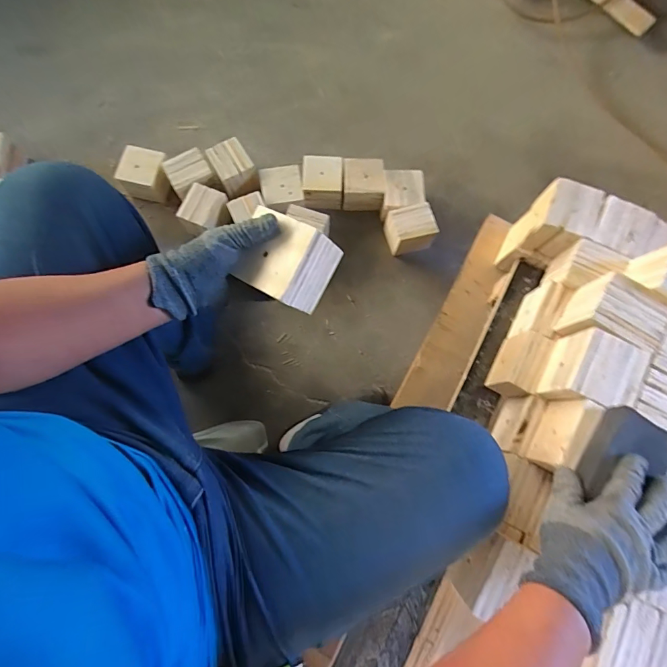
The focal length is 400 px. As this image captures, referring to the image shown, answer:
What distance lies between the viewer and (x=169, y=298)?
1.454 ft

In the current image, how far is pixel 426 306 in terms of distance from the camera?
977 millimetres

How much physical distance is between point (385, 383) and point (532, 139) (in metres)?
0.766

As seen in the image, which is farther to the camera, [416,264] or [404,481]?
[416,264]

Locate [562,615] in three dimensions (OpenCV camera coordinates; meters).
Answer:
(0.194, 0.238, 0.340)

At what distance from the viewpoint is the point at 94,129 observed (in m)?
1.017

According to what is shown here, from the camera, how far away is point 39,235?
435mm

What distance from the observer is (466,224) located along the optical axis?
101.8 centimetres

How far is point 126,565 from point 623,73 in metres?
1.628

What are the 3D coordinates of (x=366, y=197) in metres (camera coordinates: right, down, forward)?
(0.078, -0.326, 0.967)

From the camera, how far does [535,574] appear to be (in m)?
0.372

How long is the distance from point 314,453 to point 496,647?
0.249 m

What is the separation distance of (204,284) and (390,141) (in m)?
0.882

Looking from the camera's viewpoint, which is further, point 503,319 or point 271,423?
point 271,423

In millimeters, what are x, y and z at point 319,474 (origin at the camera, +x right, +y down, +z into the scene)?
(-16, 161, 459)

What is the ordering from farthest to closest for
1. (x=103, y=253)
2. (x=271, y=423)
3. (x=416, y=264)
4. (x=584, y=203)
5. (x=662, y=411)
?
(x=416, y=264) → (x=271, y=423) → (x=584, y=203) → (x=662, y=411) → (x=103, y=253)

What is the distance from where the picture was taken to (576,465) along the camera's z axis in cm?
48.0

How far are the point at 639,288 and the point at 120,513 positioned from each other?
64.9 centimetres

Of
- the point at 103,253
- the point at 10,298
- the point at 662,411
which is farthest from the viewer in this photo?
the point at 662,411

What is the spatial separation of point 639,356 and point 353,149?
89.3 centimetres

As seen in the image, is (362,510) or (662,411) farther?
(662,411)

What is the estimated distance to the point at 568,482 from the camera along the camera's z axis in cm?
45.1

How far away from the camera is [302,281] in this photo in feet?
1.527
